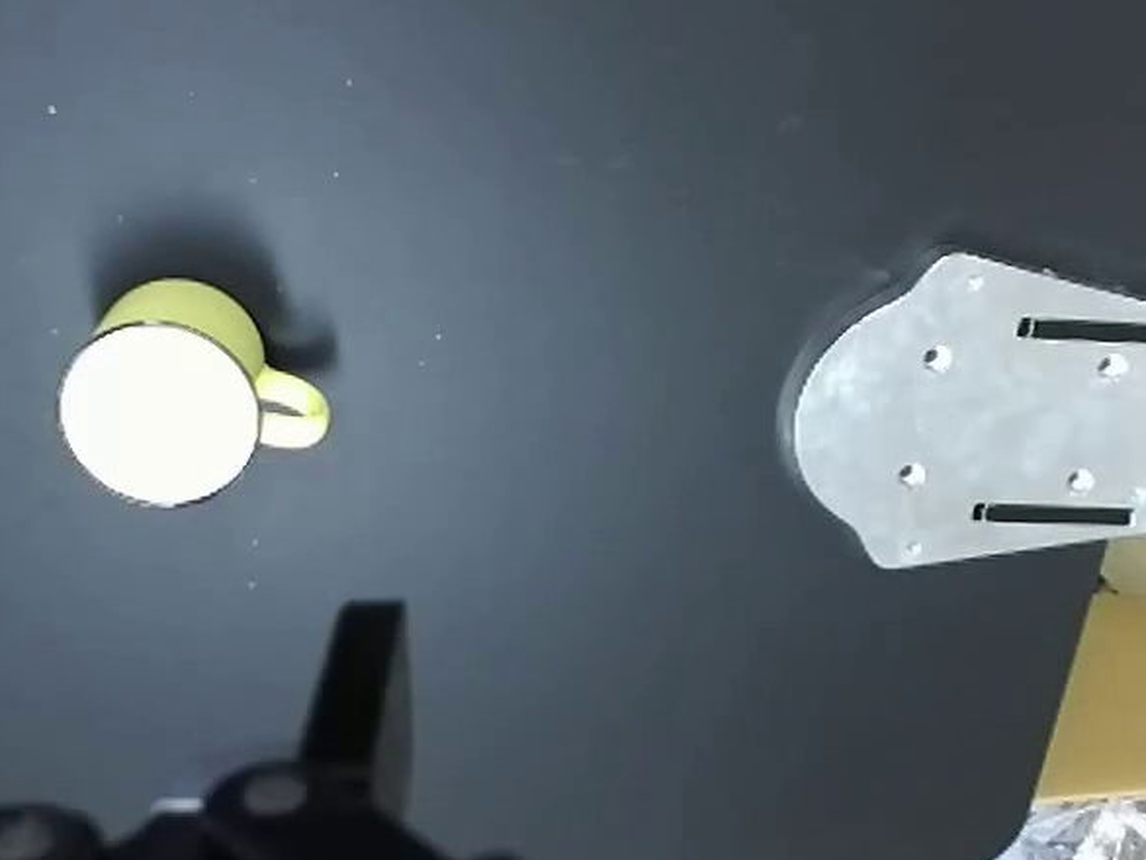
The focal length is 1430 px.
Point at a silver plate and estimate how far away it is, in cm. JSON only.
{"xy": [1004, 421], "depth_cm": 79.9}
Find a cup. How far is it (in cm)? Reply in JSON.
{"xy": [178, 389], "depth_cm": 67.4}
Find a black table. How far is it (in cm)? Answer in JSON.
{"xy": [544, 108], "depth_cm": 71.9}
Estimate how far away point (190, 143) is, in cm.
71.0
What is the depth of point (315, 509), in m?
0.81
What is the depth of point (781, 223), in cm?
75.6
